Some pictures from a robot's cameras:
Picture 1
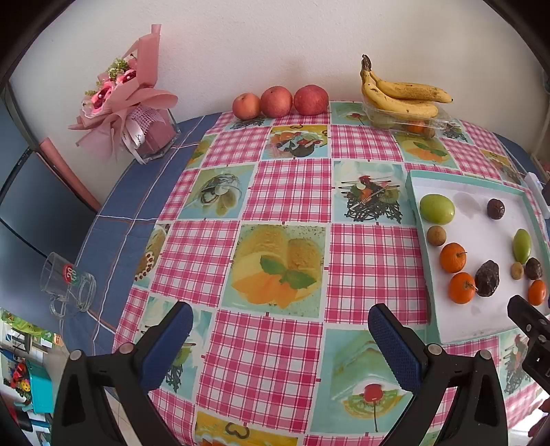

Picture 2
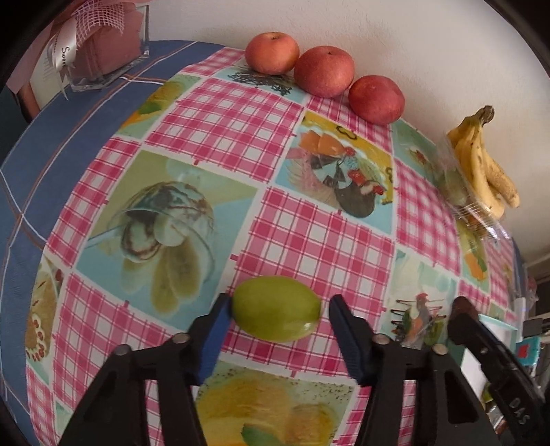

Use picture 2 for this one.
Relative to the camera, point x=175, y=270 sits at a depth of 129 mm.
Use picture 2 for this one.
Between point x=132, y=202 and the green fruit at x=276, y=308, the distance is 133 mm.
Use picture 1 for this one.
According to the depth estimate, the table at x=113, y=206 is 411 mm from the camera.
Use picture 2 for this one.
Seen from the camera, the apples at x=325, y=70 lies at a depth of 201 mm.
